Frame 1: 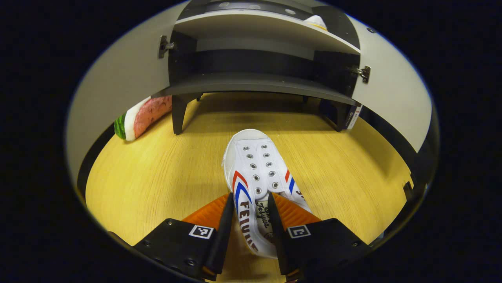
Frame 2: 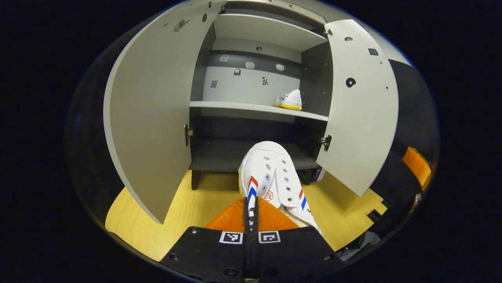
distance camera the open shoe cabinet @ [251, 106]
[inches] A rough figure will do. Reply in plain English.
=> Roughly 13 inches.
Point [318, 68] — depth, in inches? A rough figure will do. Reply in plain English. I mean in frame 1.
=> I'd estimate 14 inches.
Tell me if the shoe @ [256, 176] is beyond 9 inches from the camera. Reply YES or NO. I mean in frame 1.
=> NO
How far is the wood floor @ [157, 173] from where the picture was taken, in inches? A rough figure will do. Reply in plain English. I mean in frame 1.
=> Depth: 7 inches.
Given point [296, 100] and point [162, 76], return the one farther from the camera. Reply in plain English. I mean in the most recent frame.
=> Point [296, 100].
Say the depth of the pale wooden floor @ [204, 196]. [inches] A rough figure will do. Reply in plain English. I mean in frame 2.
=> 13 inches or so.
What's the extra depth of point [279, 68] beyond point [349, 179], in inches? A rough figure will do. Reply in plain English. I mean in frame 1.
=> About 9 inches.
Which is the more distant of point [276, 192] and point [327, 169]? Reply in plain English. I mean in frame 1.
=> Point [327, 169] is deeper.
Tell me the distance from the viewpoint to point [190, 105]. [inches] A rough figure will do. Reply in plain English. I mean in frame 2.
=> Approximately 11 inches.
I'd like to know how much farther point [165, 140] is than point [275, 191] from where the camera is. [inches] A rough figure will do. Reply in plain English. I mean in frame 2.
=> Close to 1 inch.
